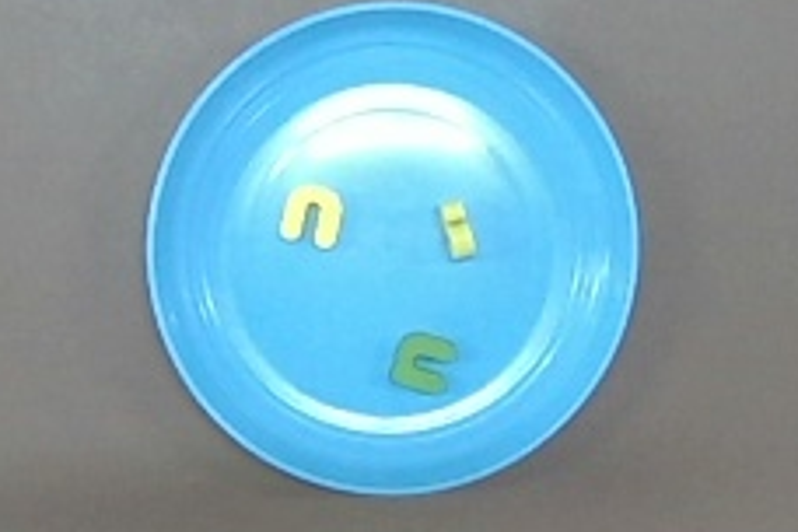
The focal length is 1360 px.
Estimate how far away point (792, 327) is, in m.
0.580
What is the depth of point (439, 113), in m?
0.556
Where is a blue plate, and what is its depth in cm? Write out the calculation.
Position in the image: (393, 222)
Edges: (148, 248), (635, 248)
Size in pixels = 635 - 148 = 487 px
True size ≈ 19.7 cm
Depth = focal length · true size / size in pixels = 1360 · 19.7 / 487 = 55.0 cm
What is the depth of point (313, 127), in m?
0.555
